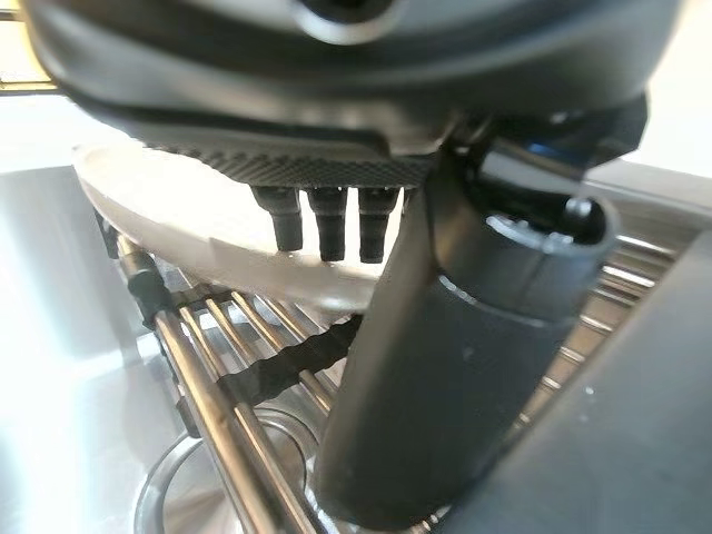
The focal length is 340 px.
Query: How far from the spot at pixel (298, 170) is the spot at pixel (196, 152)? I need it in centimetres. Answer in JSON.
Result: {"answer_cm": 1.9}
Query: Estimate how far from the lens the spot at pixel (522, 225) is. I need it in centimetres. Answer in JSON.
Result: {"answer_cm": 5.6}
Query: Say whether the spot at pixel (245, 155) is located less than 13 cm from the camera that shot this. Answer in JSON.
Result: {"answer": true}
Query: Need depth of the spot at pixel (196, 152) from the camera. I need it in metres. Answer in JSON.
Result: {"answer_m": 0.065}
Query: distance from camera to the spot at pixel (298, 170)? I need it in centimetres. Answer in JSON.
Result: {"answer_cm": 7.3}
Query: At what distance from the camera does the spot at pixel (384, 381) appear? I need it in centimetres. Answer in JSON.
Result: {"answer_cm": 7.1}
